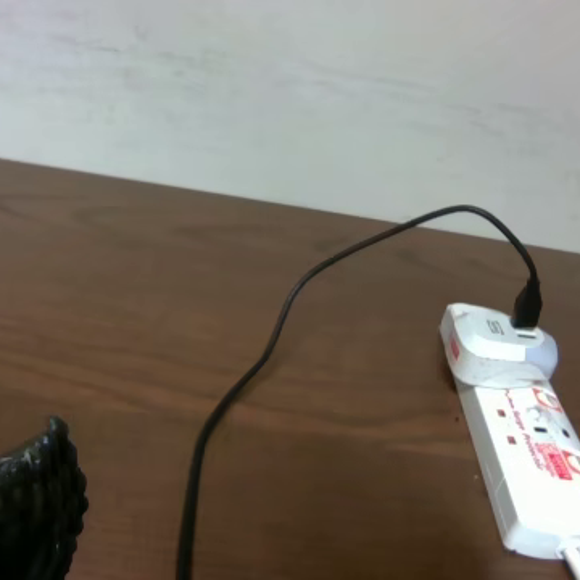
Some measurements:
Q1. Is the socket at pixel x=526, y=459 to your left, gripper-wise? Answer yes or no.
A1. No.

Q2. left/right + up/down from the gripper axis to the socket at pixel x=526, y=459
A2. Right: 11.0 centimeters, down: 13.8 centimeters.

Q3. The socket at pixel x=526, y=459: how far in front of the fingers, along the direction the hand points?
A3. Approximately 15.5 centimeters.

